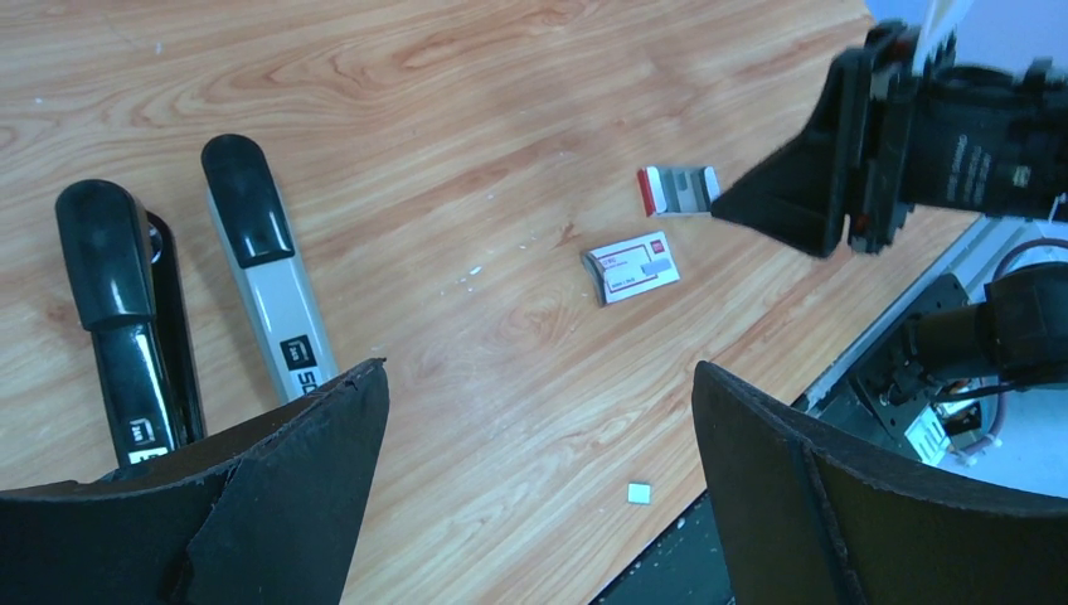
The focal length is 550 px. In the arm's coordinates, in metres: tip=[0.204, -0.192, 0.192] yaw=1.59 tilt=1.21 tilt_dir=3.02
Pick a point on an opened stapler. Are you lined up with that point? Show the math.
Opened stapler: pixel (271, 284)
Going straight down, the gripper lands at: (421, 424)
Error right in the picture ~ -0.084 m
Error up in the picture ~ 0.058 m
Picture right, in the arm's axes = (cos(yaw), sin(yaw)) = (cos(1.59), sin(1.59)) = (-0.019, 1.000)
Picture up, in the arm's axes = (-sin(yaw), cos(yaw)) = (-1.000, -0.019)
Move = error right * picture right + error up * picture up = -0.084 * (-0.019, 1.000) + 0.058 * (-1.000, -0.019) = (-0.056, -0.085) m
Goal = tip + move = (0.204, -0.192) + (-0.056, -0.085) = (0.148, -0.277) m
Distance to move = sqrt((-0.056)**2 + (-0.085)**2) = 0.102 m
Lined up (within 0.02 m)? 0.102 >= 0.02, so no
